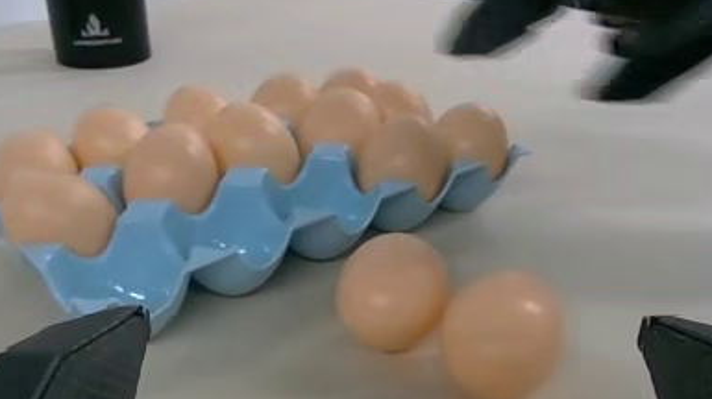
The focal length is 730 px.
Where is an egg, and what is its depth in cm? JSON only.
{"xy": [50, 207], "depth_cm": 27.0}
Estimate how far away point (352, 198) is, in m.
0.310
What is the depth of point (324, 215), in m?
0.290
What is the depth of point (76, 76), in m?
0.569
